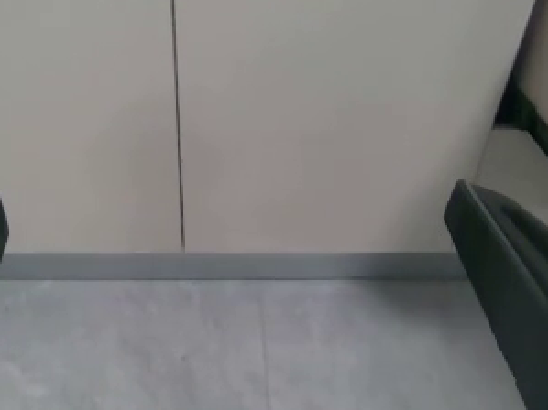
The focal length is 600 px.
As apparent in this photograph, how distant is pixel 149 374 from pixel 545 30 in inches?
27.56

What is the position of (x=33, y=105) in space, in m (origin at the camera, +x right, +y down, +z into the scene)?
(-0.317, -0.132, 0.752)

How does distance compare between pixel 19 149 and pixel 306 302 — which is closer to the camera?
pixel 19 149

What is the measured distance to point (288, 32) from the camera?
73.9cm

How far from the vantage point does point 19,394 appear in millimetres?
829

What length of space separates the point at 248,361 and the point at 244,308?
109mm

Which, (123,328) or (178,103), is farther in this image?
(123,328)

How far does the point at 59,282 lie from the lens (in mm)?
1011

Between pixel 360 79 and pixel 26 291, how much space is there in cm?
65.2

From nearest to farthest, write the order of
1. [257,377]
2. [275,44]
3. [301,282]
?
[275,44], [257,377], [301,282]

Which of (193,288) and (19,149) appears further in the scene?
(193,288)

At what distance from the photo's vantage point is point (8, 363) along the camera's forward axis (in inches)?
34.20

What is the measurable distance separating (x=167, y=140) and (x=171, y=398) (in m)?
0.380

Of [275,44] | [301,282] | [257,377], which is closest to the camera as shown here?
[275,44]

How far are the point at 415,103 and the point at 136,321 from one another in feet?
1.781

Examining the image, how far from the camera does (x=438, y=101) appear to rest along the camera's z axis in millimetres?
826

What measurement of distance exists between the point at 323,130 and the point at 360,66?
0.100 meters

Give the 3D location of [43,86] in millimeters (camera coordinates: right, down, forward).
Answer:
(-298, -153, 738)

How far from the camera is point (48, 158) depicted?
80.5cm

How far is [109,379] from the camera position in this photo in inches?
34.22

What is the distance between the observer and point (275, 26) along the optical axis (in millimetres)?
732

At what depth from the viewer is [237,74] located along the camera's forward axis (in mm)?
765

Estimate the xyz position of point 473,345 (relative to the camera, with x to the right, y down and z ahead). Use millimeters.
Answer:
(315, 227, 1001)
